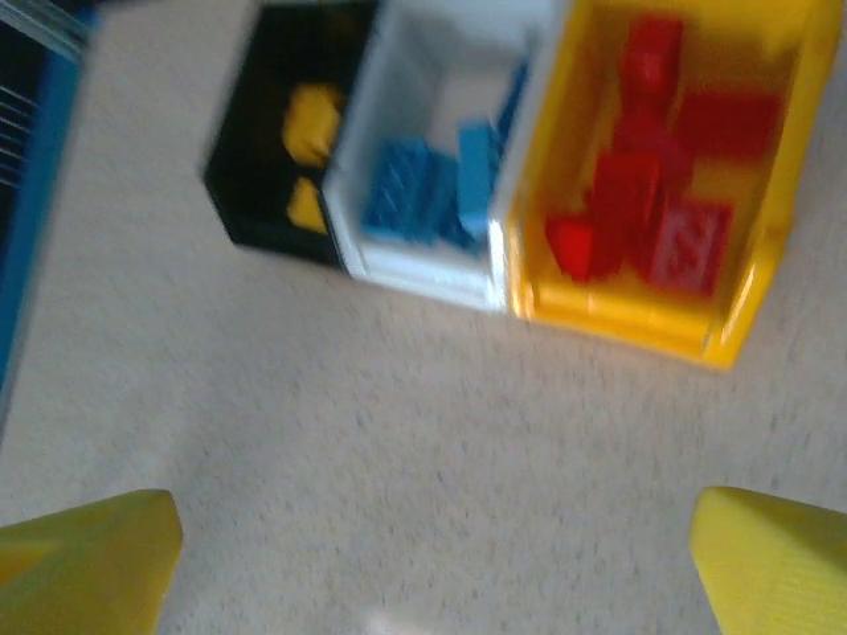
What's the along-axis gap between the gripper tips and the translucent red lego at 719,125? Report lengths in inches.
9.1 in.

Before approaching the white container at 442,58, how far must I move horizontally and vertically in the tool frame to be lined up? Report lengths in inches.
Right: 0.4 in; up: 3.1 in.

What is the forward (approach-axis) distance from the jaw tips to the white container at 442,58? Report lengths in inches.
13.2 in.

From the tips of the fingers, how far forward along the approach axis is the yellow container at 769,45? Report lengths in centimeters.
22.5 cm.

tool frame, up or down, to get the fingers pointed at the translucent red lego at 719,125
Up.

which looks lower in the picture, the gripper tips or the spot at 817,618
The spot at 817,618.

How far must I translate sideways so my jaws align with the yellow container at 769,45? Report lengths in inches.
Right: 6.7 in.

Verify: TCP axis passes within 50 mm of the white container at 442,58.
No.

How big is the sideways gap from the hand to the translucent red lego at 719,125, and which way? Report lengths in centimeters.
Right: 15.8 cm.

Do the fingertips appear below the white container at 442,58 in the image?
Yes.

